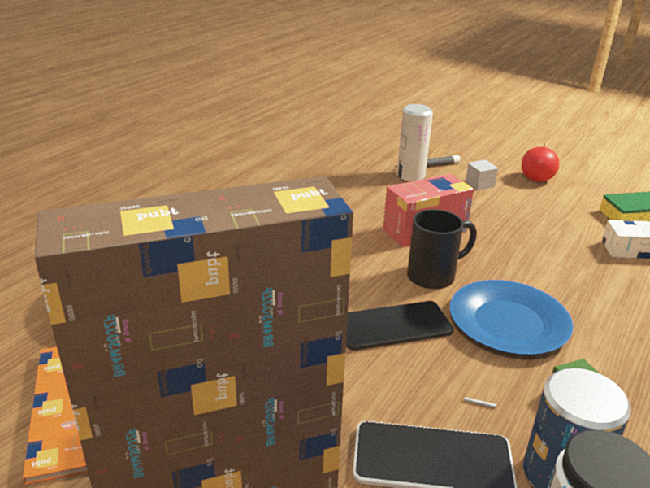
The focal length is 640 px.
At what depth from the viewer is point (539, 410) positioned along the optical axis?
593 mm

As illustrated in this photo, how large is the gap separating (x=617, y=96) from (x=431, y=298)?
108.3 centimetres

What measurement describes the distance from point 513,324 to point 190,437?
1.595 ft

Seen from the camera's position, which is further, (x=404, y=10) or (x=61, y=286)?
(x=404, y=10)

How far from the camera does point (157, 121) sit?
141.1cm

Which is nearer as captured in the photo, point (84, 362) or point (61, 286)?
point (61, 286)

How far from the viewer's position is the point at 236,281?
0.426 metres

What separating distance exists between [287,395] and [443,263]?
0.433 m

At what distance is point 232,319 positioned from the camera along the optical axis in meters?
0.441

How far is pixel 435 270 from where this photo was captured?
34.59 inches

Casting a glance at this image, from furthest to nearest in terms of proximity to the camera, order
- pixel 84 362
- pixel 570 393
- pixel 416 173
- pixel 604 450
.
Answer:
pixel 416 173 > pixel 570 393 > pixel 604 450 > pixel 84 362

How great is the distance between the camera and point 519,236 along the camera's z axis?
40.43 inches

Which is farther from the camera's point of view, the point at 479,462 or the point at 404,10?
the point at 404,10

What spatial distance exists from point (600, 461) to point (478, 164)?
74.5 centimetres

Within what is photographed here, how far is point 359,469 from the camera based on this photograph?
2.034 ft

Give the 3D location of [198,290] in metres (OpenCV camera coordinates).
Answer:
(-0.083, 0.031, 0.420)

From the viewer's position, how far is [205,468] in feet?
1.664

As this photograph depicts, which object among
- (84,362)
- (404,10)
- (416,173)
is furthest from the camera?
(404,10)

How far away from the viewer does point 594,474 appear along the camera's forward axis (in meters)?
0.484

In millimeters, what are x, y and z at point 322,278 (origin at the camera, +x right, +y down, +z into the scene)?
(-1, 24, 449)

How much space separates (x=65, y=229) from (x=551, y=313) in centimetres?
64.2

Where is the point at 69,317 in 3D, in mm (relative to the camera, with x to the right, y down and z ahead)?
(-159, 46, 399)

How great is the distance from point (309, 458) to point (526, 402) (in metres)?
0.294
